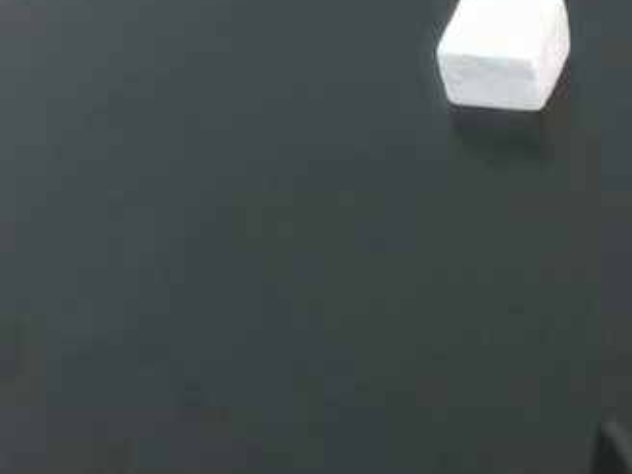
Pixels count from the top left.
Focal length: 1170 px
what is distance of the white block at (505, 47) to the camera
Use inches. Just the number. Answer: 15.6
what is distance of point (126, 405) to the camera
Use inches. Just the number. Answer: 14.7
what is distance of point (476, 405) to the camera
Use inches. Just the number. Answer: 13.2
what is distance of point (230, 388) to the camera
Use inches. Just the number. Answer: 14.4
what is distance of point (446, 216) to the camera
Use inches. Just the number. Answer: 15.3
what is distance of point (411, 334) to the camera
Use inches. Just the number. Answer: 14.1
